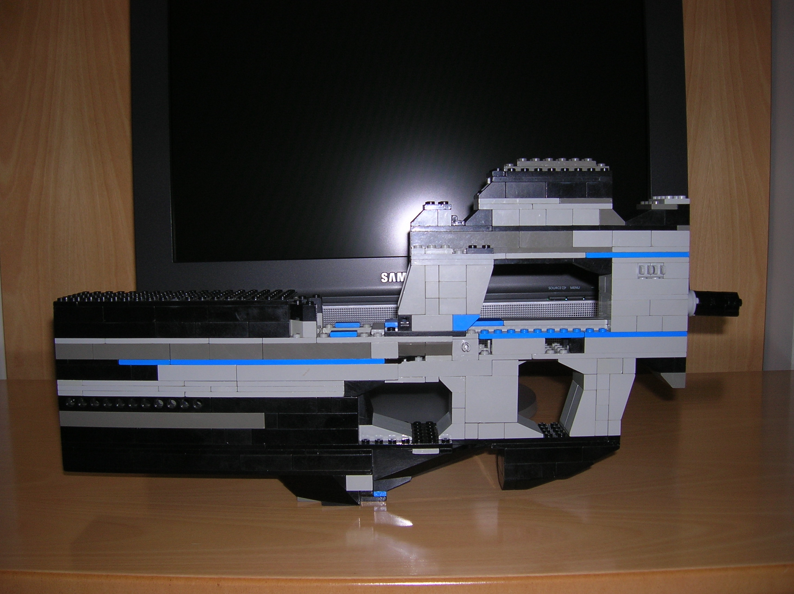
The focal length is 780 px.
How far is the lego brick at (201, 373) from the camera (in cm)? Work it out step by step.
Edges: (158, 373), (236, 373)
Real size ≈ 4.7 cm
Size in the image = 236 - 158 = 78 px
Distance from the camera = focal length × real size / size in the image = 780 × 4.7 / 78 = 47.0 cm
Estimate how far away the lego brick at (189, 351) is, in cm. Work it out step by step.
Edges: (170, 351), (209, 351)
Real size ≈ 2.3 cm
Size in the image = 209 - 170 = 39 px
Distance from the camera = focal length × real size / size in the image = 780 × 2.3 / 39 = 46.0 cm
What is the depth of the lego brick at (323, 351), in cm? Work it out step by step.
Edges: (263, 351), (371, 350)
Real size ≈ 6.4 cm
Size in the image = √((371 - 263)² + (351 - 350)²) = 108 px
Distance from the camera = focal length × real size / size in the image = 780 × 6.4 / 108 = 46.2 cm
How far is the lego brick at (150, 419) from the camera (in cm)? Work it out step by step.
Edges: (58, 419), (265, 420)
Real size ≈ 12.5 cm
Size in the image = √((265 - 58)² + (420 - 419)²) = 207 px
Distance from the camera = focal length × real size / size in the image = 780 × 12.5 / 207 = 47.1 cm
